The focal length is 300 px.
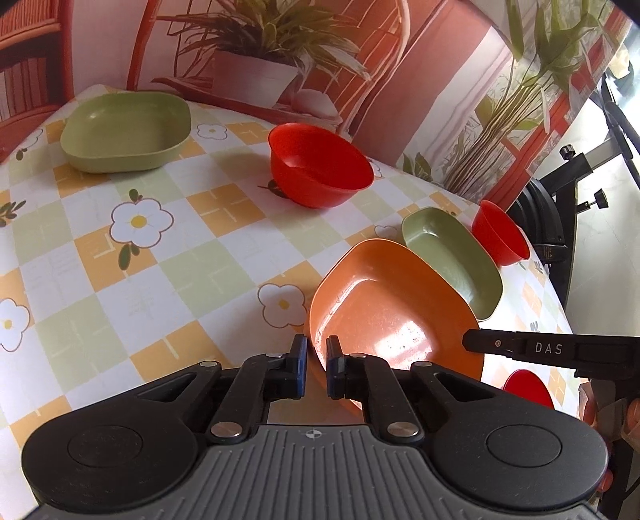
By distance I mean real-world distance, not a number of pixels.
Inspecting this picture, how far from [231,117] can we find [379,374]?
397mm

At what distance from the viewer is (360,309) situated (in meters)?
0.213

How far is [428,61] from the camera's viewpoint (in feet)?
1.305

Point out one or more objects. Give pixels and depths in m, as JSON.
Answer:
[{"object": "flowered checked tablecloth", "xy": [159, 280], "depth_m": 0.202}]

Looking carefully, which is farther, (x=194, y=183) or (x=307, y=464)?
(x=194, y=183)

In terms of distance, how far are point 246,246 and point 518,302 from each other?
402 millimetres

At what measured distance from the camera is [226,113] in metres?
0.374

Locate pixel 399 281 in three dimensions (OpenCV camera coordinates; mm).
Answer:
(68, 9, 233)

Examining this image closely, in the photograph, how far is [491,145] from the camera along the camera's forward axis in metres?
0.554

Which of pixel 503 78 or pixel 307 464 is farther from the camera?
pixel 503 78

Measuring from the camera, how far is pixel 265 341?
20.9 cm

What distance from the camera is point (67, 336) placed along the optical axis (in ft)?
0.485

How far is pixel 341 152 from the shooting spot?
0.332 m

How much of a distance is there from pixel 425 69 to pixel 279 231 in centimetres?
41.5

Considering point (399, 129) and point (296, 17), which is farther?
point (399, 129)

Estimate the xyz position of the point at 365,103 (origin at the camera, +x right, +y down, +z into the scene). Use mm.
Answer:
(94, -304, 479)

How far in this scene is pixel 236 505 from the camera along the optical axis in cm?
3.7

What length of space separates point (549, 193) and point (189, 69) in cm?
95.2
